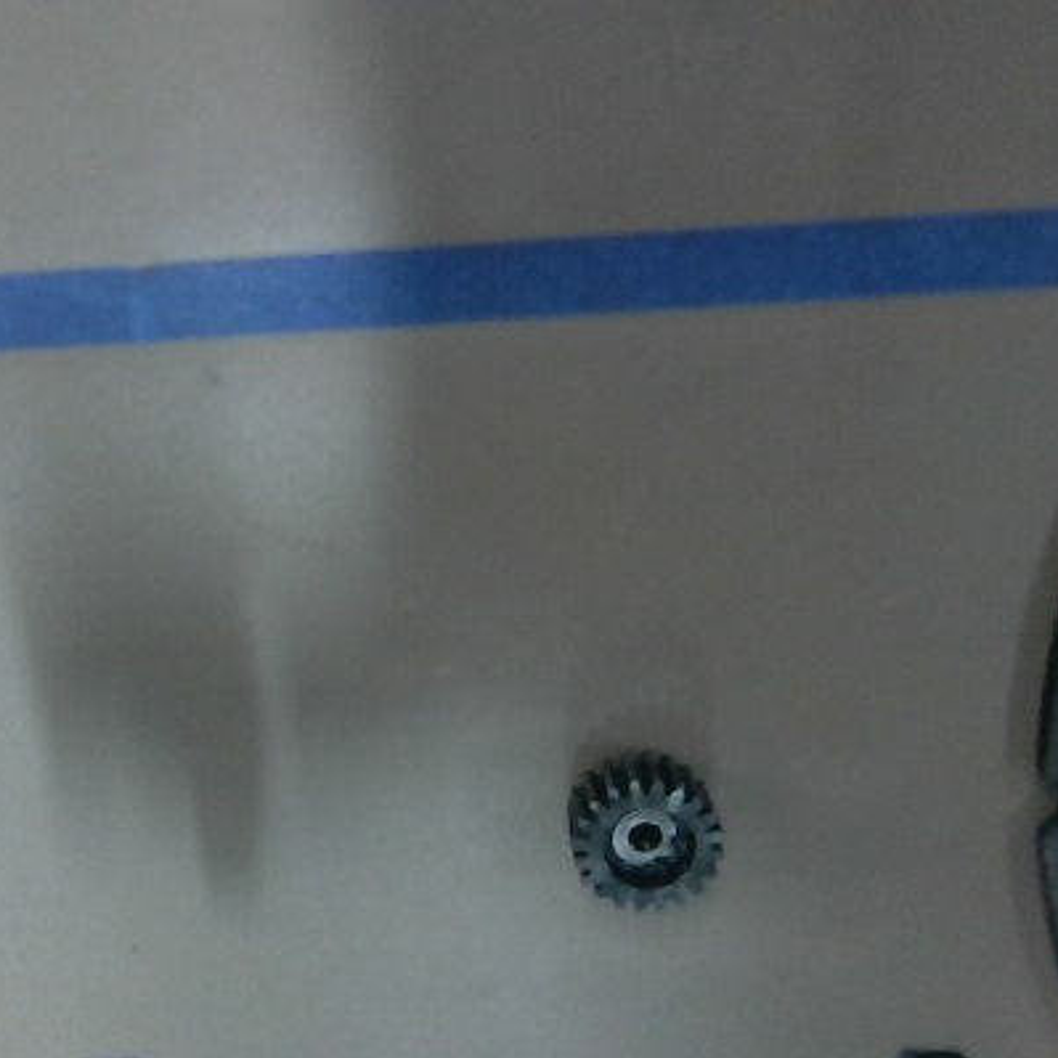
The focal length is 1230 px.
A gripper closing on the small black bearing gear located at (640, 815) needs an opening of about 21 mm.
